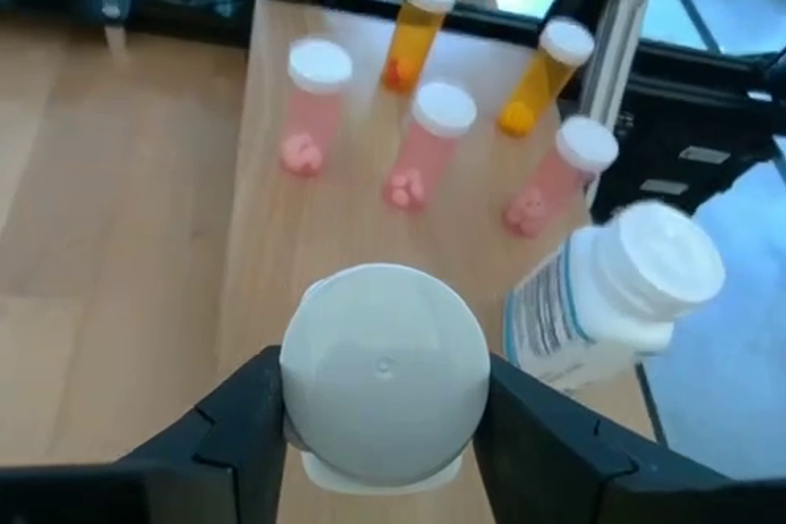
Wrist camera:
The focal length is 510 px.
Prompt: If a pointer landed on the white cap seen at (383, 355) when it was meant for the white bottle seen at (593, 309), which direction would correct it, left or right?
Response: right

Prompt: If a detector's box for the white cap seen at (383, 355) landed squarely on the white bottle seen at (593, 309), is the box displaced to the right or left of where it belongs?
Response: right

